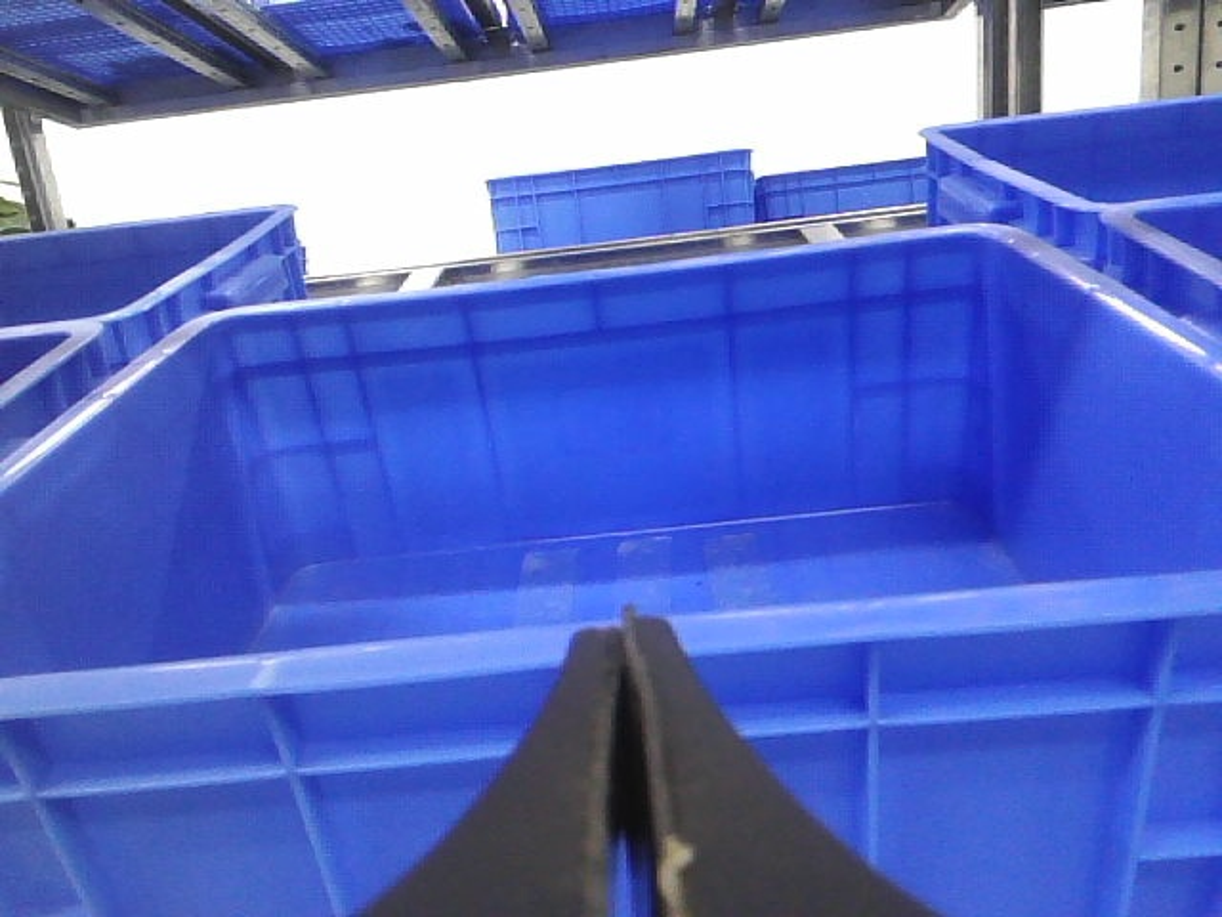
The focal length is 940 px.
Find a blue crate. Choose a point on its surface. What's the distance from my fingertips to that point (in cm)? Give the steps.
Where the fingertips would meet: pixel (629, 694), depth ≈ 11.7 cm
Blue crate: pixel (690, 191), depth ≈ 155.4 cm
Forward = object depth - fingertip depth = 155.4 - 11.7 = 143.7 cm
Right of the fingertips ≈ 13.8 cm
Down from the fingertips ≈ -43.6 cm
Distance = sqrt(forward^2 + right^2 + down^2) = sqrt(143.7^2 + 13.8^2 + (-43.6)^2) = 150.8 cm
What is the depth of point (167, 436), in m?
0.444
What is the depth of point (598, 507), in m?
0.546
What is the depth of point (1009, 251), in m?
0.457
